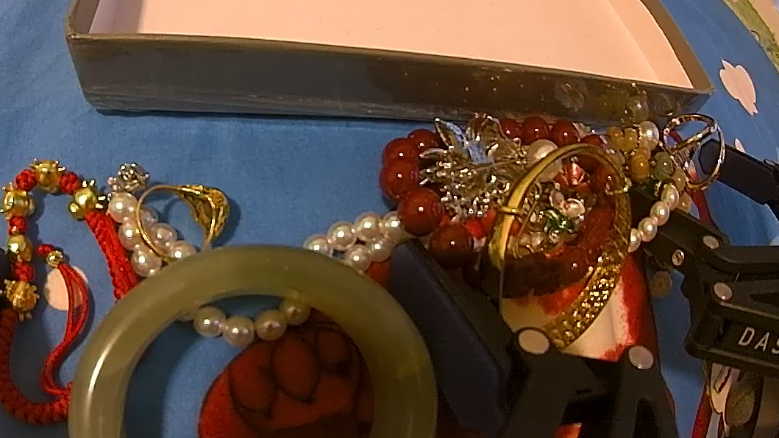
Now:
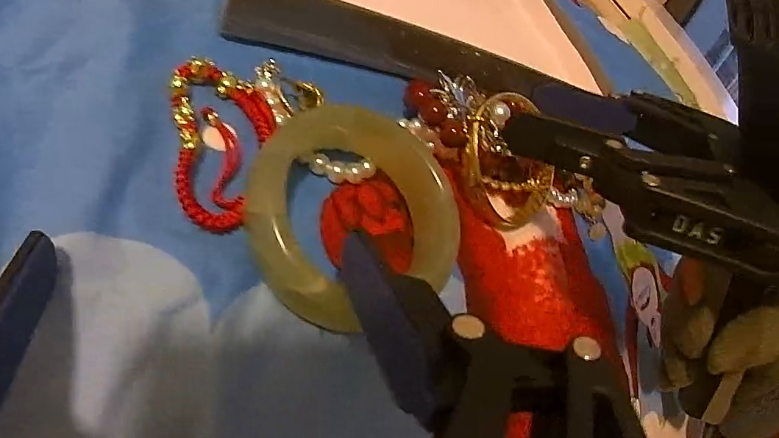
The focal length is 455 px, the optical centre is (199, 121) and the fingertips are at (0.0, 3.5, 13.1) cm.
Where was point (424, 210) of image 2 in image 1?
[378, 384]
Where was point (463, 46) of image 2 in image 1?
[474, 67]
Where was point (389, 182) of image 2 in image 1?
[334, 329]
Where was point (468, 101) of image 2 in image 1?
[492, 154]
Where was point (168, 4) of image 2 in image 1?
[28, 77]
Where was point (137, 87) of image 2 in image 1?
out of view
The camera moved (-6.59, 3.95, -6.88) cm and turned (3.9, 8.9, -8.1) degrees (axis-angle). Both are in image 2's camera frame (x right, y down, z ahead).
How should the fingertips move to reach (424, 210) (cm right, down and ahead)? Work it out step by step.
In image 1: (378, 384)
Lens distortion: too large to triangulate
Depth by eye ≈ 15.1 cm
Right of the camera ≈ 8.3 cm
Down from the camera ≈ 3.3 cm
Offset = (right, down, depth) - fingertips = (8.3, 3.3, 15.1) - (0.0, 3.5, 13.1) = (8.3, -0.2, 2.0) cm
Is that point where the fingertips would close? no
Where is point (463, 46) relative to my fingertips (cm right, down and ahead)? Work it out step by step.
In image 1: (474, 67)
Lens distortion: too large to triangulate
Depth by eye ≈ 19.4 cm
Right of the camera ≈ 12.9 cm
Down from the camera ≈ -3.7 cm
Offset = (right, down, depth) - fingertips = (12.9, -3.7, 19.4) - (0.0, 3.5, 13.1) = (12.9, -7.2, 6.3) cm
Is that point where the fingertips would close? no
